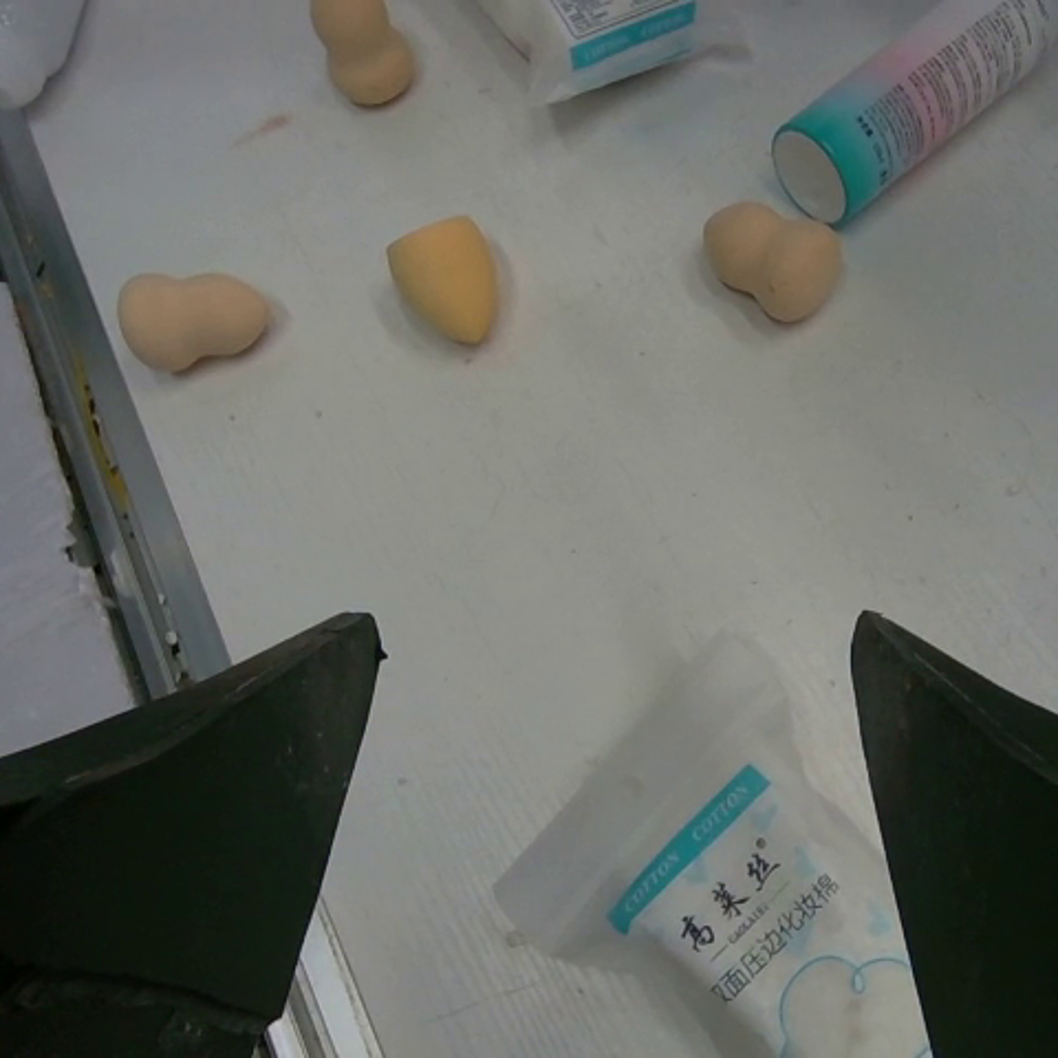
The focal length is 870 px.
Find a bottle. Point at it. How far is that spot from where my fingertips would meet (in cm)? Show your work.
Where the fingertips would meet: pixel (612, 638), depth ≈ 14.9 cm
Bottle: pixel (964, 56), depth ≈ 33.0 cm
Ahead = object depth - fingertip depth = 33.0 - 14.9 = 18.1 cm
Right of the fingertips ≈ 12.8 cm
Down from the fingertips ≈ -20.4 cm
Total distance = √(ahead² + right² + down²) = √(18.1² + 12.8² + (-20.4)²) = 30.1 cm
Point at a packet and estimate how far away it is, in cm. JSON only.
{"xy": [699, 871], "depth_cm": 24.6}
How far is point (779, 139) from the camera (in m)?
0.340
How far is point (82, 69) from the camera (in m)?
0.434
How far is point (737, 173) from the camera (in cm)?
37.3
